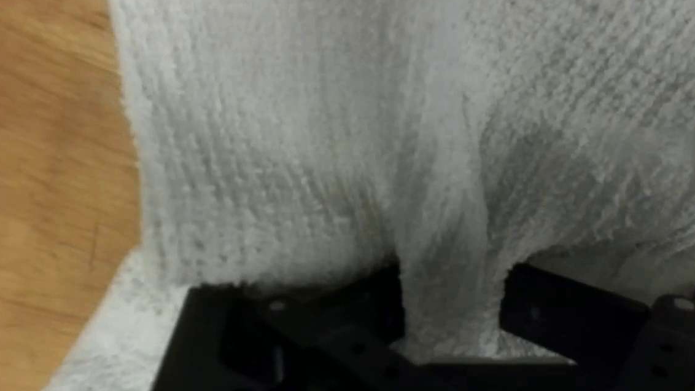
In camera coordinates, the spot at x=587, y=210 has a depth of 12.4 centimetres.
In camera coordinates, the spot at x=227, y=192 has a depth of 12.2 centimetres.
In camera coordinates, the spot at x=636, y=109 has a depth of 12.3 centimetres.
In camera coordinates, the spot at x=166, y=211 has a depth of 12.3 centimetres.
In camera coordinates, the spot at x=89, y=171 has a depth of 13.8 centimetres.
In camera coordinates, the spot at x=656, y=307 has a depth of 10.7 centimetres.
